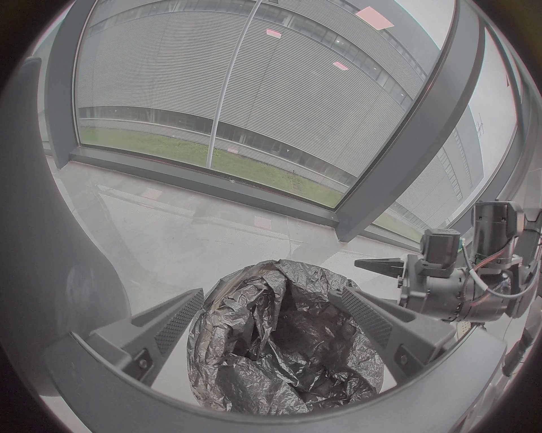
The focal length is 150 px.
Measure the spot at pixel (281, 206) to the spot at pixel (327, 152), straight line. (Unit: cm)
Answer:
27.8
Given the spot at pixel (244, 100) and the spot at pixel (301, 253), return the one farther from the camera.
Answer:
spot at pixel (301, 253)
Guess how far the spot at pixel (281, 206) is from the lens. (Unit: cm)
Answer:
59.0
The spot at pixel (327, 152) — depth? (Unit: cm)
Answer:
51.3
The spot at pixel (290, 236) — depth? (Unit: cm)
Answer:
55.5
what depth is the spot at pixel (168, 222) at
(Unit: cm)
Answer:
39.5
